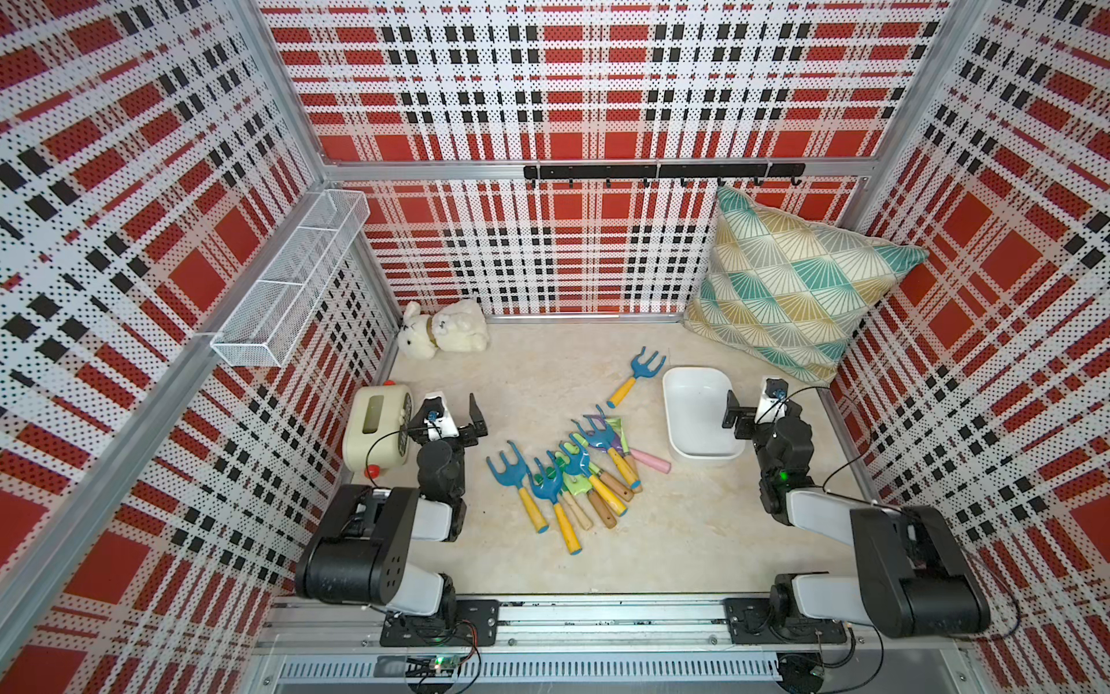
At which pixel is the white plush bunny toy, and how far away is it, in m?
(458, 325), 1.069 m
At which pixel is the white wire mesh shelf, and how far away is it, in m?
(268, 322), 0.707 m
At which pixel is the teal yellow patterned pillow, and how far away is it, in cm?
(774, 285), 94.0 cm
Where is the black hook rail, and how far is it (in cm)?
(762, 172), 91.1 cm
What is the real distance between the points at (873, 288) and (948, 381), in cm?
21.8
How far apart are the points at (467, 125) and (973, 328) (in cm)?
100.3
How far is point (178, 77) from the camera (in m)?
0.602
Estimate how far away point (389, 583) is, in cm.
45.6
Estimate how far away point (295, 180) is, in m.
0.854
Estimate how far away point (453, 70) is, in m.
0.786
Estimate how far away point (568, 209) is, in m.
1.025
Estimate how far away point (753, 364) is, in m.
1.117
